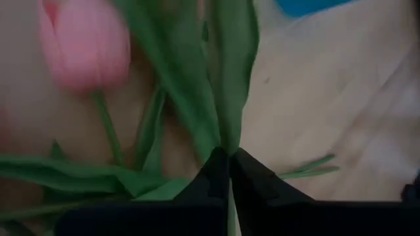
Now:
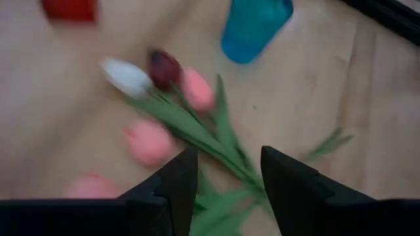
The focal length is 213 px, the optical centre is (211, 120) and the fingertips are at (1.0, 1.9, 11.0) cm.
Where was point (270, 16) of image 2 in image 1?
out of view
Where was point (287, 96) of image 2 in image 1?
[304, 92]
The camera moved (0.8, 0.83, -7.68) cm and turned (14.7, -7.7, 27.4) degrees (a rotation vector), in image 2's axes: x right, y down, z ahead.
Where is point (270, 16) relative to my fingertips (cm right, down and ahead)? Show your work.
Same point in image 1: out of view, so can't triangulate
Depth by eye ≈ 21.0 cm
Right of the camera = (x − centre x) × depth ÷ focal length = (270 − 211) × 21.0 ÷ 213 = 5.8 cm
Down from the camera = (y − centre y) × depth ÷ focal length = (16 − 120) × 21.0 ÷ 213 = -10.3 cm
From the fingertips = (right, down, depth) − fingertips = (5.8, -10.3, 21.0) − (1.0, 1.9, 11.0) = (4.8, -12.2, 10.0) cm
Between the fingers? no
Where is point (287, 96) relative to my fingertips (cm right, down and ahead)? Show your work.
Same point in image 1: (304, 92)
Lens distortion: small
Without the rotation = (304, 92) rotated by (-14.7, 7.7, -27.4) degrees = (324, 97)
Disparity in x = 324 − 287 = 37 px
Pixels from centre = 324 − 211 = 113 px
Depth = (focal length × move right − pixels from centre × move ahead) ÷ disparity = (213 × 0.8 − 113 × (-7.68)) ÷ 37 = (170.4 − (-867.84)) ÷ 37 = 1038.24 ÷ 37 = 28.1 cm
Right of the camera = (x − centre x) × depth ÷ focal length = (287 − 211) × 28.1 ÷ 213 = 10.0 cm
Down from the camera = (y − centre y) × depth ÷ focal length = (96 − 120) × 28.1 ÷ 213 = -3.2 cm
From the fingertips = (right, down, depth) − fingertips = (10.0, -3.2, 28.1) − (1.0, 1.9, 11.0) = (9.0, -5.1, 17.1) cm
Between the fingers? no
